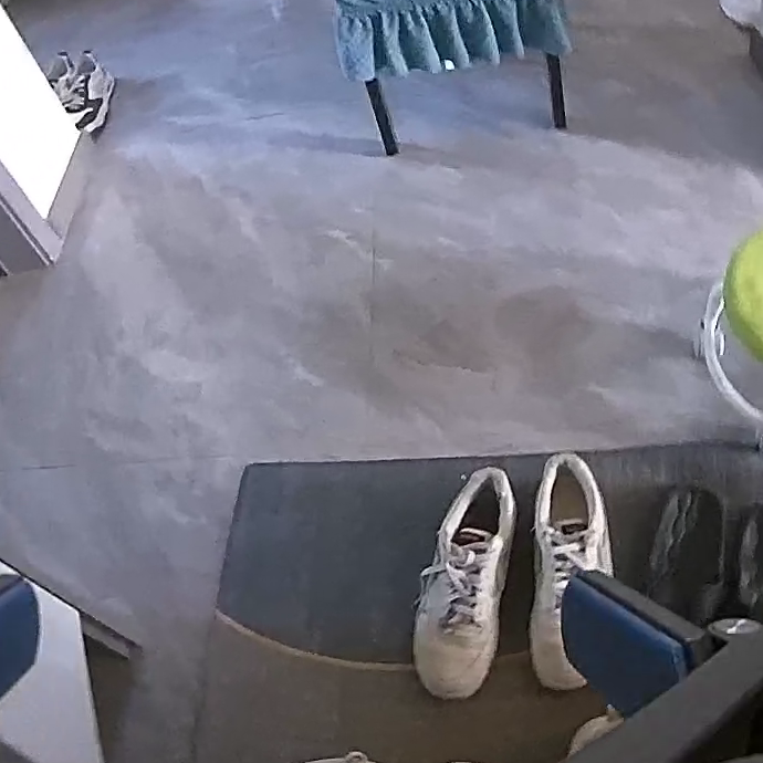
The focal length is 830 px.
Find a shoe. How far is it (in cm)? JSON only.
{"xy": [462, 586], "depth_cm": 93.2}
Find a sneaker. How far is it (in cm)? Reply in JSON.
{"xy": [566, 511], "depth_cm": 97.9}
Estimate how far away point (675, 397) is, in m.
1.080
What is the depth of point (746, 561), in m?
0.898
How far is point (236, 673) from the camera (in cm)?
104.9
